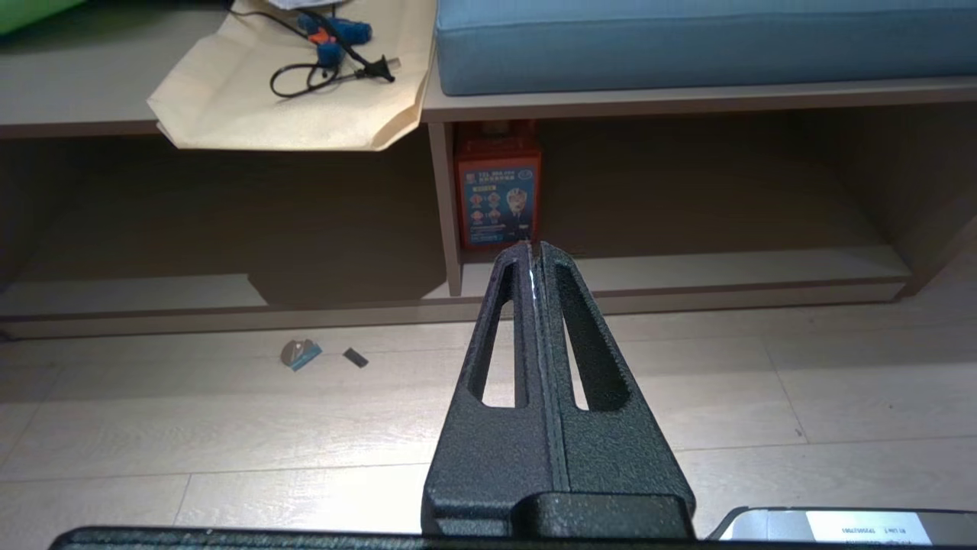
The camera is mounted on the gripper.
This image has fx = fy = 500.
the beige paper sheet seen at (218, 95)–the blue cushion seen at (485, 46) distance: 12.7 inches
